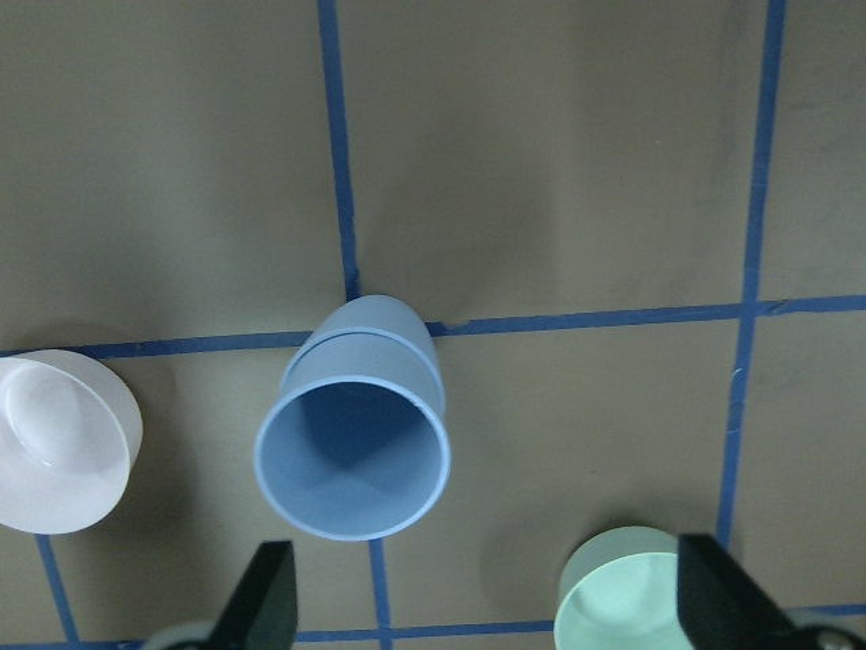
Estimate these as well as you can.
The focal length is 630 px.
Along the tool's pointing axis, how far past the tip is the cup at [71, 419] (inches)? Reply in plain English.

For the fingertips to be even with the cup at [71, 419], the arm must advance 9.7in.

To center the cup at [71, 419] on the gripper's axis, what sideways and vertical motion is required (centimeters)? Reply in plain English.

Aligning the claw with the cup at [71, 419] in the tool frame takes 25.2cm to the left and 2.8cm down.

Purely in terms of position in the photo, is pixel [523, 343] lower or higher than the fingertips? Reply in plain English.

Pixel [523, 343] is higher in the photo.

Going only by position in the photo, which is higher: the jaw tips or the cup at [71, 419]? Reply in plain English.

The cup at [71, 419] is higher in the photo.

